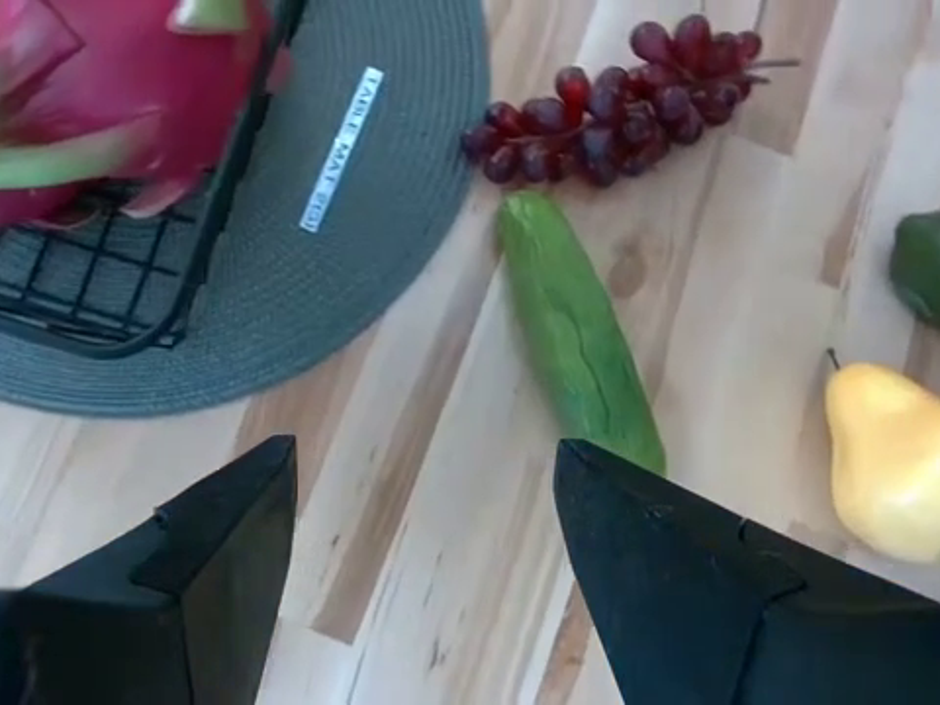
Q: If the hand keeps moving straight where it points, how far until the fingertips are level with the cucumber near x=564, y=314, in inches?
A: Around 7.1 inches
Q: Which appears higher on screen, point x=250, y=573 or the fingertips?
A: The fingertips
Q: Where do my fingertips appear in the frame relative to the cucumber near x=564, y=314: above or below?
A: Below
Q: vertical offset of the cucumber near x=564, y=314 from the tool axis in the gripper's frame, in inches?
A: 0.9 inches down
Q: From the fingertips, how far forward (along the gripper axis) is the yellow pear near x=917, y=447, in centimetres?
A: Around 13.9 centimetres
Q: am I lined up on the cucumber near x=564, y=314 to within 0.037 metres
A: Nope
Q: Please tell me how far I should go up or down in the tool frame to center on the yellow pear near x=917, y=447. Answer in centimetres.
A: 7.0 centimetres down
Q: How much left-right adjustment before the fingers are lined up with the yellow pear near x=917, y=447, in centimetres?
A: 21.5 centimetres to the right
